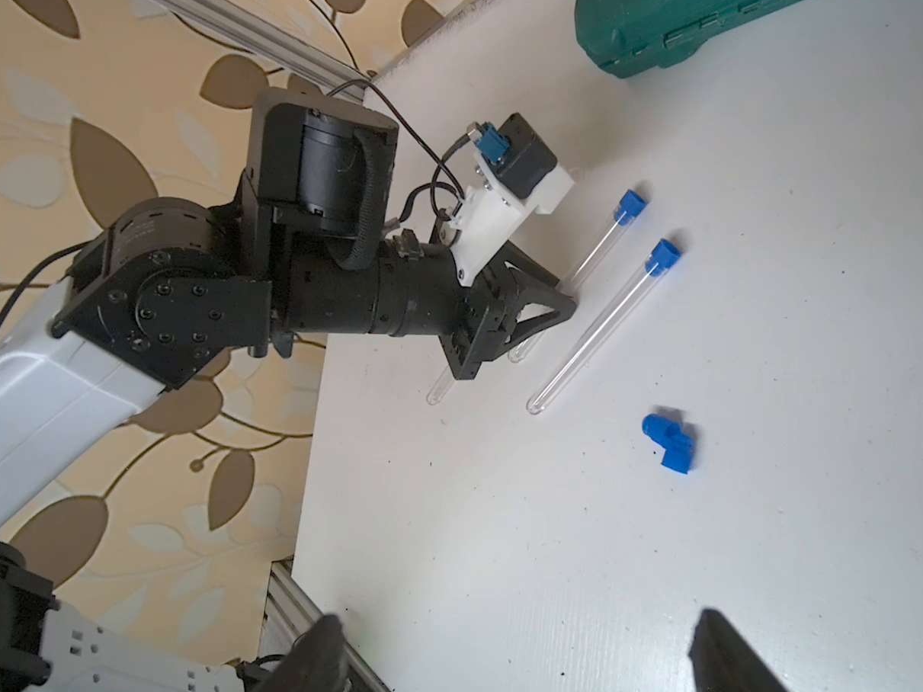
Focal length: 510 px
Input: How big is the gap between the gripper tips and the stoppered test tube at x=629, y=208 (inches)?
Output: Close to 12.3 inches.
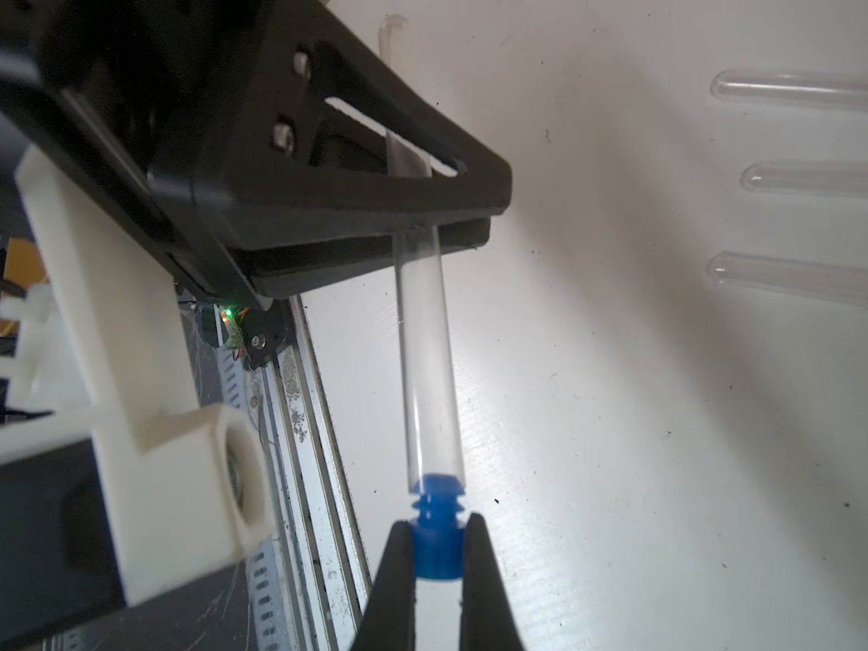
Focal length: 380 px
Input: How big is the gap between the gripper tips and the test tube at x=420, y=266 (inches)?
Output: Close to 2.7 inches.
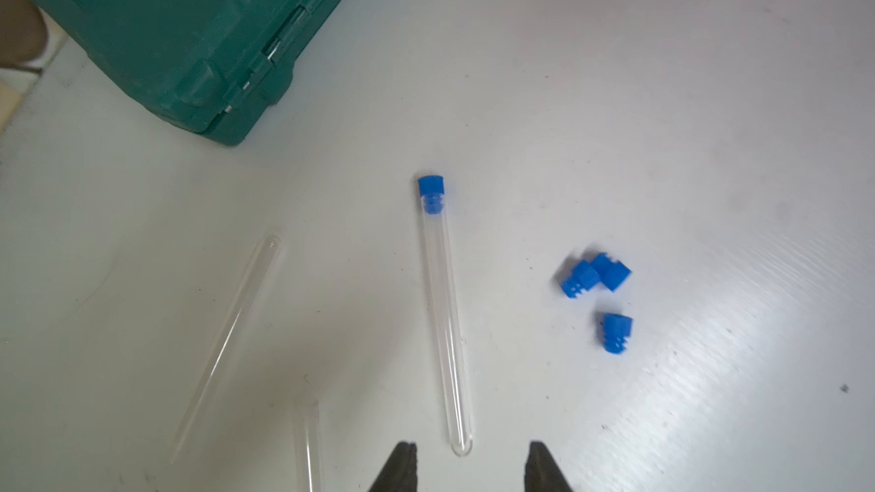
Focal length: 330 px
Input: How big is the gap between the gripper tips and the blue stopper at x=430, y=182 (inches)?
Output: Close to 6.2 inches.
